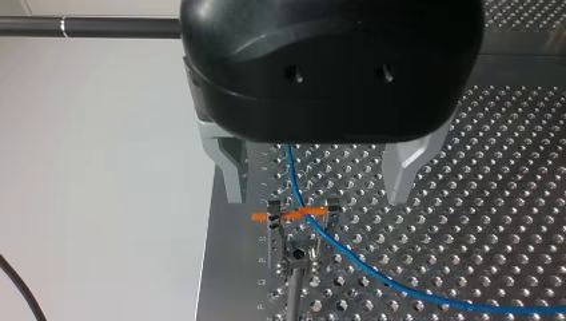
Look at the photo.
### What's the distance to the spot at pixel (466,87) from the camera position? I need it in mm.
496 mm

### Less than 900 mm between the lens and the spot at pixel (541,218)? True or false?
True

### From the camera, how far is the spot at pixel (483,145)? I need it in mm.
434 mm

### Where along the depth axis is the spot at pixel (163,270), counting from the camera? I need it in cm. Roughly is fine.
34 cm

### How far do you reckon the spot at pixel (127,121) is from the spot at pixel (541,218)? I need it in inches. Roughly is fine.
17 in

